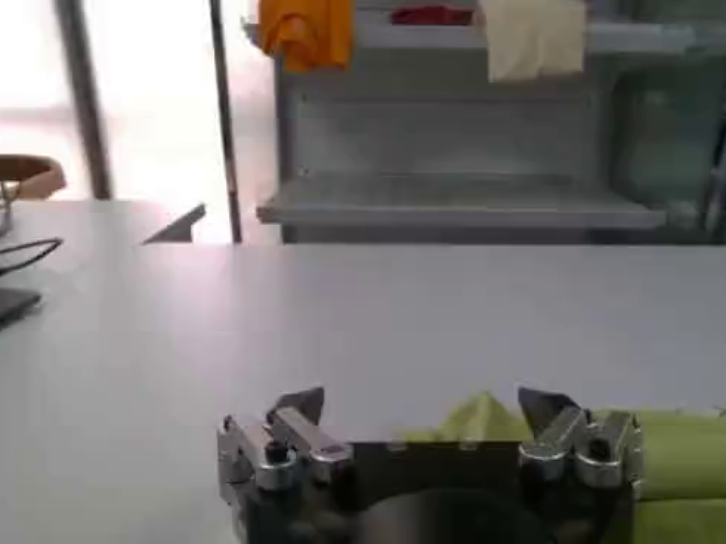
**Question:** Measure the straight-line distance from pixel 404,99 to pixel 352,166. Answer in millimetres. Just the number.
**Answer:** 232

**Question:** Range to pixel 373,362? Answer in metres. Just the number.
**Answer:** 0.346

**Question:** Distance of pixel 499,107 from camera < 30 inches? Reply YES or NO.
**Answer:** NO

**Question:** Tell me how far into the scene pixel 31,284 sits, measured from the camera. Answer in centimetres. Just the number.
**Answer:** 48.8

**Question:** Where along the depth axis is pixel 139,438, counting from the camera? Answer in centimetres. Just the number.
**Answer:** 27.4

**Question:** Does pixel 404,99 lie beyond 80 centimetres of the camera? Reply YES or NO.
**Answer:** YES

